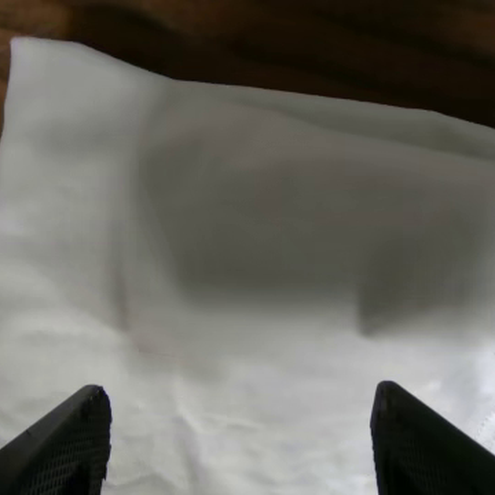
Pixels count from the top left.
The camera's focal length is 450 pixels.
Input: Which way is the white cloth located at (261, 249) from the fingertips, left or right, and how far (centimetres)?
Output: 1.0 centimetres right
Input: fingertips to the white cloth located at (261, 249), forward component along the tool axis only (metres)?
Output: 0.052 metres
